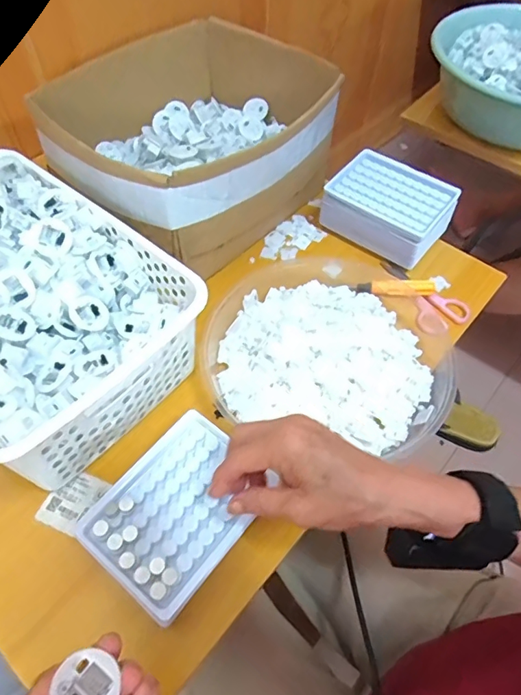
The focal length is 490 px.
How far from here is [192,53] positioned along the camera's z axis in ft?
2.029

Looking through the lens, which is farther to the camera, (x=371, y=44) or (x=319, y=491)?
(x=371, y=44)

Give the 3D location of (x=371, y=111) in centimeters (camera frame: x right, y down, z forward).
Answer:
(30.0, -64.0, 132.5)

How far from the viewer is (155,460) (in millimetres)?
399

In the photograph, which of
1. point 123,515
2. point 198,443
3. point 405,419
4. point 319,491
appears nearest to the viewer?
point 319,491

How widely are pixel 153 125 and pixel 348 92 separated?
86.0 centimetres

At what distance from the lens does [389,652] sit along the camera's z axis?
1.442 feet

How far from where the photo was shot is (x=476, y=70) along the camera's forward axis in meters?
0.678

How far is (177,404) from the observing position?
1.551ft

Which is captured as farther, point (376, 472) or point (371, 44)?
point (371, 44)

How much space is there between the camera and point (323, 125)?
53.6cm

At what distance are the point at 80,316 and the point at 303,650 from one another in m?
0.360

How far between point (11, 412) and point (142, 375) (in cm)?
9.7

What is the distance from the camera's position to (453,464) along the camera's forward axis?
3.209 feet

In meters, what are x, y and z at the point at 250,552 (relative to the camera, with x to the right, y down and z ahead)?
(-0.008, 0.166, 0.394)

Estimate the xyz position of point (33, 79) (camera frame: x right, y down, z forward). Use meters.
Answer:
(-0.287, -0.339, 0.619)

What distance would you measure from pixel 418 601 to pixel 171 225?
1.362ft

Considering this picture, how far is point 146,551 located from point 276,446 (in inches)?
5.38

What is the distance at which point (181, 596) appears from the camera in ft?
1.127

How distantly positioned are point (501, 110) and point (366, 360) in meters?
0.425

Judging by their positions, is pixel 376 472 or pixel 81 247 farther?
pixel 81 247

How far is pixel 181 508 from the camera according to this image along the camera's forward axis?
37.7 centimetres

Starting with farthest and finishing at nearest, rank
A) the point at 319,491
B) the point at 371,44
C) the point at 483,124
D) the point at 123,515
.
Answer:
the point at 371,44 → the point at 483,124 → the point at 123,515 → the point at 319,491
